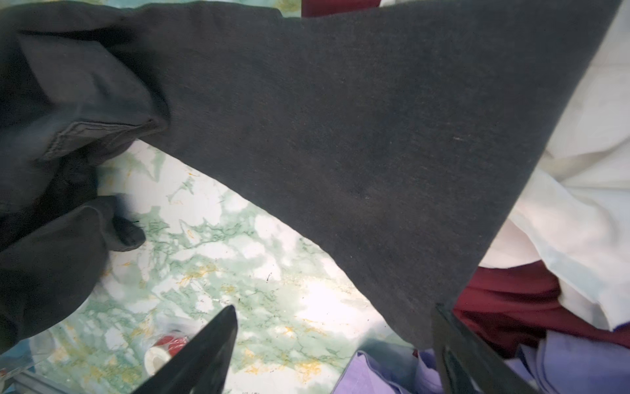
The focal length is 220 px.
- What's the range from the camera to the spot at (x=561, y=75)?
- 10.8 cm
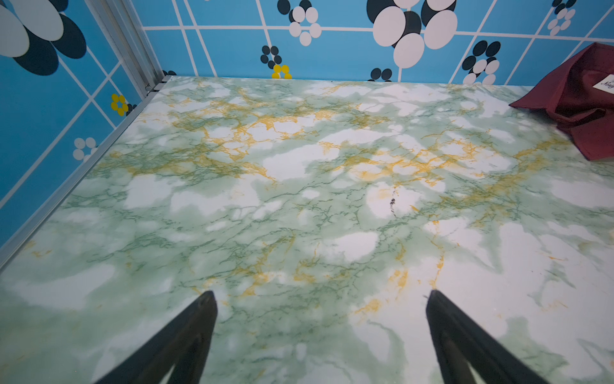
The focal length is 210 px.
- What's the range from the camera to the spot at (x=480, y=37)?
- 39.1 cm
